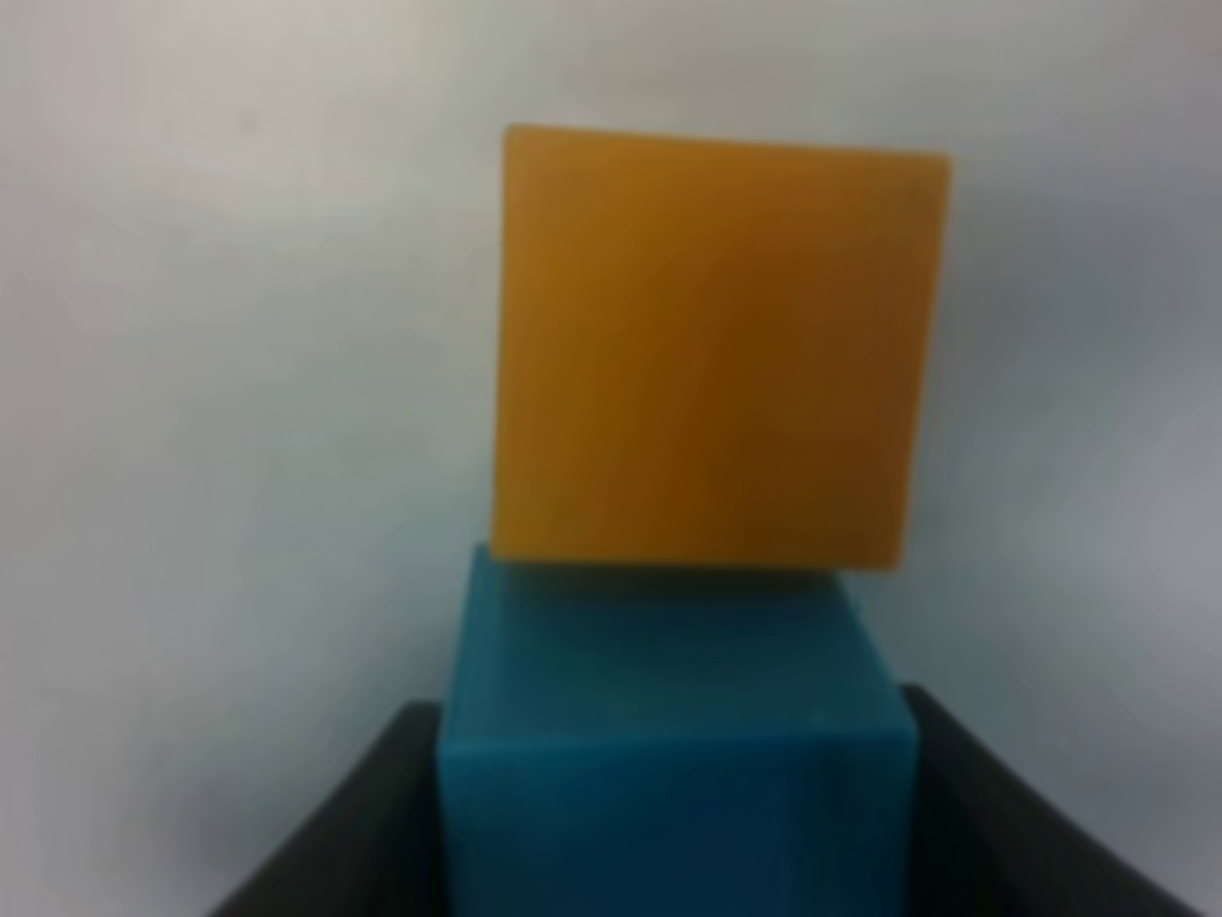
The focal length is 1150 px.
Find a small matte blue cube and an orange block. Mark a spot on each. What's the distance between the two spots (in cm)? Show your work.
Small matte blue cube: pixel (673, 744), depth ≈ 10.8 cm
Orange block: pixel (718, 304), depth ≈ 11.3 cm
Offset in the image plane ≈ 4.2 cm
Depth offset = 11.3 - 10.8 = 0.5 cm
Total distance = sqrt(offset in the image plane^2 + depth offset^2) = sqrt(4.2^2 + 0.5^2) = 4.2 cm
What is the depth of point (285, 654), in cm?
15.5
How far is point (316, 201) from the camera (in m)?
0.141
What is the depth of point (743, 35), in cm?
14.2
